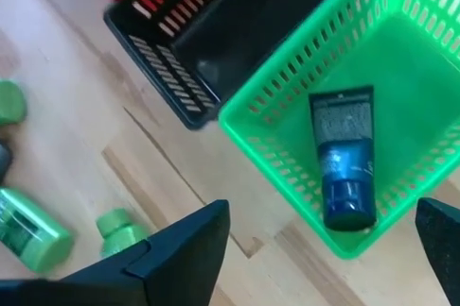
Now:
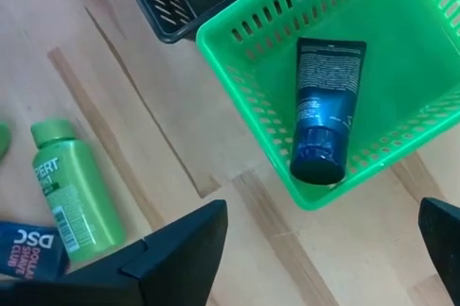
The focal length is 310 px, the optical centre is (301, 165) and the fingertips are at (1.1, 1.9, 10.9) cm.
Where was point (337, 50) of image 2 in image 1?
[347, 99]
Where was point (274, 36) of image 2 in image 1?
[287, 99]
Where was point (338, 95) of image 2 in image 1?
[355, 145]
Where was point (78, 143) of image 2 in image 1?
[134, 227]
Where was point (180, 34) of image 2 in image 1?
[205, 119]
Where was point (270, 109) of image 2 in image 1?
[296, 165]
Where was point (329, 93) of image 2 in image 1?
[347, 144]
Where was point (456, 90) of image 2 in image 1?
out of view
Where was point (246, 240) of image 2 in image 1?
[297, 292]
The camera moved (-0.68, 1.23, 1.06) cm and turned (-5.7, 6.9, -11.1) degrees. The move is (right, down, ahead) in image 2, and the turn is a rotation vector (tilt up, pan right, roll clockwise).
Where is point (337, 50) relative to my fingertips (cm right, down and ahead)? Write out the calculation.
Match in image 1: (347, 99)
Lens distortion: small
With the camera's turn undone = (347, 99) rotated by (5.7, -6.9, 11.1) degrees = (325, 74)
Shift in y = 74 - 50 = 24 px
Pixels from centre = 74 - 165 = -91 px
Depth = (focal length · move down - pixels from centre · move ahead) / shift = (310 · 1.23 - (-91) · 1.06) / 24 = (381.3 - (-96.46)) / 24 = 477.76 / 24 = 19.9 cm
Right of the camera = (x - centre x) · depth / focal length = (337 - 301) · 19.9 / 310 = 2.3 cm
Down from the camera = (y - centre y) · depth / focal length = (50 - 165) · 19.9 / 310 = -7.4 cm
Offset = (right, down, depth) - fingertips = (2.3, -7.4, 19.9) - (1.1, 1.9, 10.9) = (1.2, -9.3, 9.0) cm
Would closing now pinch that exact spot? no
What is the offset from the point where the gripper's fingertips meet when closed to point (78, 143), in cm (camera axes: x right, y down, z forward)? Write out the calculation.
Match in image 1: (134, 227)
Lens distortion: small, but the point shifts too little to triangulate reliably
Depth ≈ 20.9 cm
Right of the camera ≈ -15.3 cm
Down from the camera ≈ -1.6 cm
Offset = (right, down, depth) - fingertips = (-15.3, -1.6, 20.9) - (1.1, 1.9, 10.9) = (-16.4, -3.5, 10.0) cm
Would closing now pinch that exact spot? no
